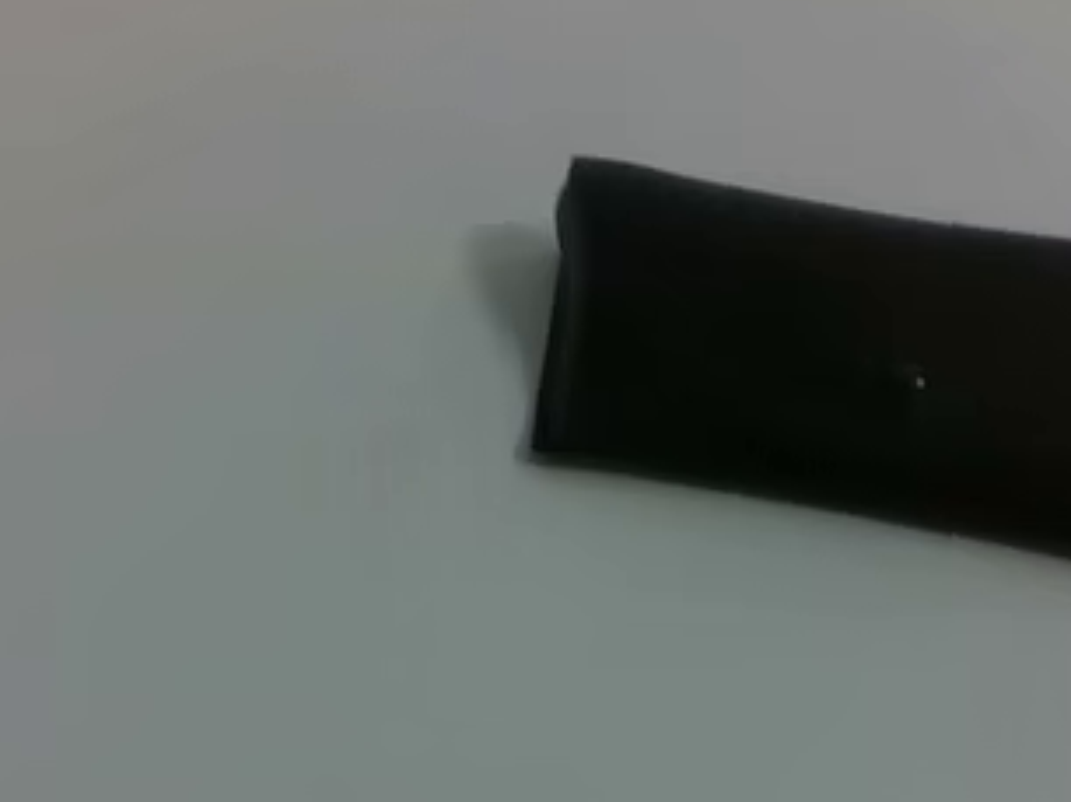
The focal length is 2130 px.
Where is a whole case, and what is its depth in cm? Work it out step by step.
Pixel: (922, 415)
Opposite edges: (893, 518), (941, 224)
Apparent span = √((941 - 893)² + (518 - 224)²) = 298 px
Real span ≈ 6.7 cm
Depth = focal length × real span / apparent span = 2130 × 6.7 / 298 = 47.9 cm
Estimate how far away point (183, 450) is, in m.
0.496
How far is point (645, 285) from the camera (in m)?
0.487
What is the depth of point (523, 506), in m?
0.488
